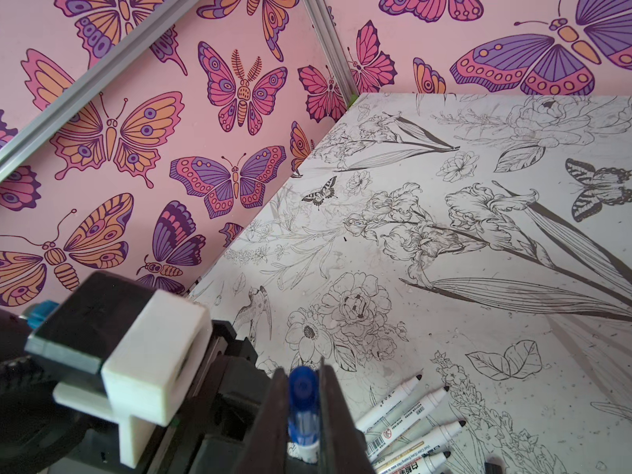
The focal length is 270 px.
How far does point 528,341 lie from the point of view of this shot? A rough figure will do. 0.30 m.
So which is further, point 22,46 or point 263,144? Point 263,144.
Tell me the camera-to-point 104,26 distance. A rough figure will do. 0.43 m.
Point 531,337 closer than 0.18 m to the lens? No.
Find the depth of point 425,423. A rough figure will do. 0.30 m.
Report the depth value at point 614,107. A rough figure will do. 0.39 m.
